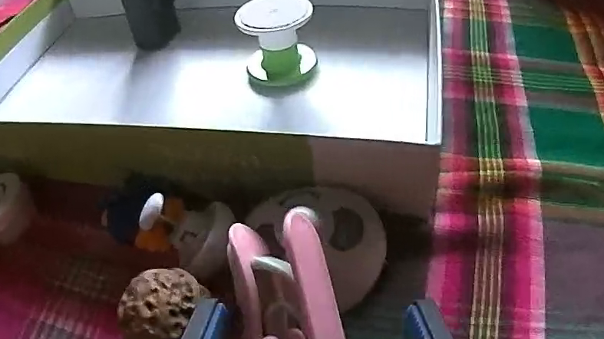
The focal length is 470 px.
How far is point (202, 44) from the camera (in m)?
0.241
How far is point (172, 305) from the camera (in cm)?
12.3
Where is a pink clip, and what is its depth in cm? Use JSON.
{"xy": [286, 303], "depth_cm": 11.4}
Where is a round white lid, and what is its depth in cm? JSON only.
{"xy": [274, 12], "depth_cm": 19.5}
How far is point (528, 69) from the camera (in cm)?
20.9
